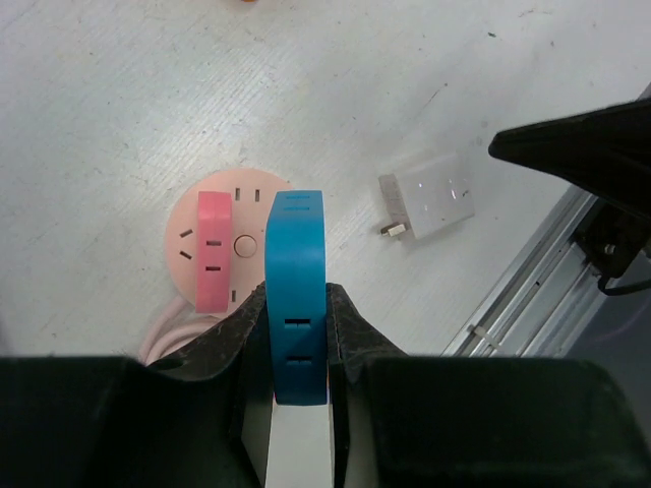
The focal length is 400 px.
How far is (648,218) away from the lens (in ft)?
0.51

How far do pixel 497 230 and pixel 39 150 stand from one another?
351mm

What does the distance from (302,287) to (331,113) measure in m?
0.22

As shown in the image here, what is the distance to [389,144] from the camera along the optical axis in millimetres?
313

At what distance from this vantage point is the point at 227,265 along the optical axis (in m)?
0.20

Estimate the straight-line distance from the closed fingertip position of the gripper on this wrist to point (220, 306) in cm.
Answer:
7.3

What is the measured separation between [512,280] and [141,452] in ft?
1.25

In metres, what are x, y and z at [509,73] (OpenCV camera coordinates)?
(0.163, -0.149, 0.338)

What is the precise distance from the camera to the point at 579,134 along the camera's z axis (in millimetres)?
133

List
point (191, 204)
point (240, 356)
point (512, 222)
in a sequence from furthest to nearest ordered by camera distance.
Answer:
point (512, 222), point (191, 204), point (240, 356)

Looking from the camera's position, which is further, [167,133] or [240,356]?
[167,133]

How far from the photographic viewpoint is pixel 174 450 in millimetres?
38

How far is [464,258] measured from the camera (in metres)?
0.34

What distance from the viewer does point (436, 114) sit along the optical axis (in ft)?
1.06

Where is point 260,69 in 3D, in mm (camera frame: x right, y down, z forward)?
(-40, -126, 280)

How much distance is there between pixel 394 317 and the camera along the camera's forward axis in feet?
1.08

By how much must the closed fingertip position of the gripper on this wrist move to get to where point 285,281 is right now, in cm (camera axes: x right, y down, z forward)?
(-0.3, -0.8, -4.3)

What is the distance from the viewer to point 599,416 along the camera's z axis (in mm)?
32

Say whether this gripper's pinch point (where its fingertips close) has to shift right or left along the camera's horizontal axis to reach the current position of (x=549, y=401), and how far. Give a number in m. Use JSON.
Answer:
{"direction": "right", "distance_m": 0.024}

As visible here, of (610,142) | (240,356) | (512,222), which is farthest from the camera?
(512,222)

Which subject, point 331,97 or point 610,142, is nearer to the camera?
point 610,142

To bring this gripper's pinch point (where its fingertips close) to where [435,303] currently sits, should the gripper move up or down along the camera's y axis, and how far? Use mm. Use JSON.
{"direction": "down", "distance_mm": 30}

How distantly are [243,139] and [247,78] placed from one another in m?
0.04

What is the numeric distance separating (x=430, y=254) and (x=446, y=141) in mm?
94

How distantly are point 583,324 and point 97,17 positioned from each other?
0.48m

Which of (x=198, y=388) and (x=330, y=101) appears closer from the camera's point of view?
(x=198, y=388)

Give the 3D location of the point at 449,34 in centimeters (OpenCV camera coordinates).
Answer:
(10.6, -17.2, 31.9)
